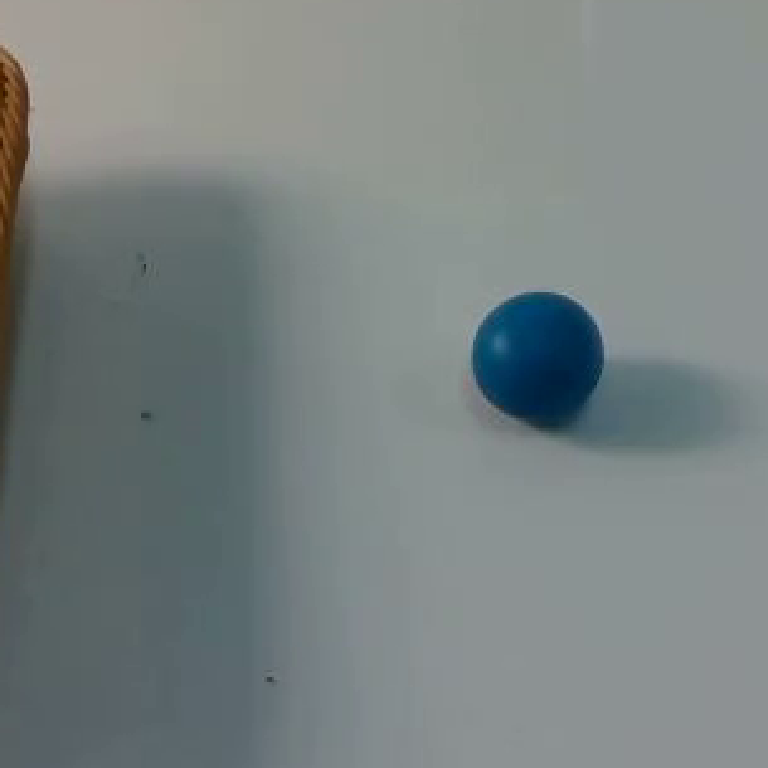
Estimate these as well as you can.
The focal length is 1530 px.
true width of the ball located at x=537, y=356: 5 centimetres
